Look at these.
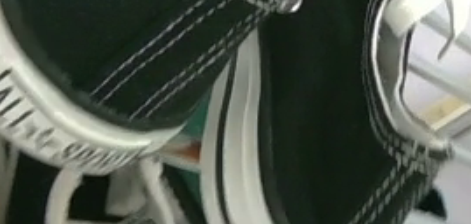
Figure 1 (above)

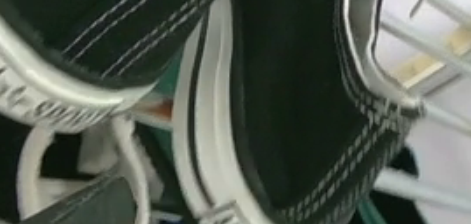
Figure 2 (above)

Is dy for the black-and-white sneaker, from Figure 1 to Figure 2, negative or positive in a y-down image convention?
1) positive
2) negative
2) negative
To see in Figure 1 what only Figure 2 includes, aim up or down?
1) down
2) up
1) down
